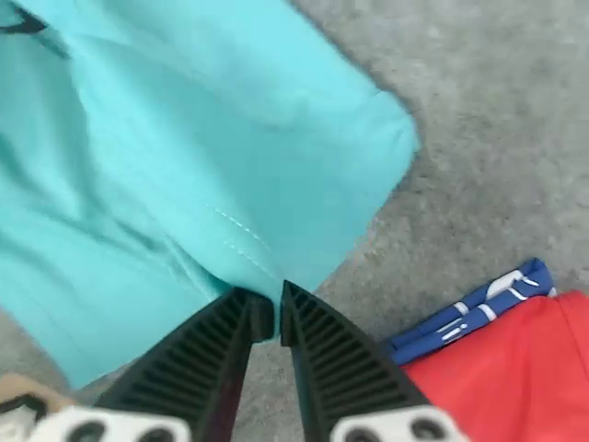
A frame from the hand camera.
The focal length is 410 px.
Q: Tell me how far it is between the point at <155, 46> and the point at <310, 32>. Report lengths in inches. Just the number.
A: 3.3
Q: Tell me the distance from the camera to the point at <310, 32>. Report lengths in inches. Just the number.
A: 9.1
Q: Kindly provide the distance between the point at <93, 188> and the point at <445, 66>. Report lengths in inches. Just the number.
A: 8.5
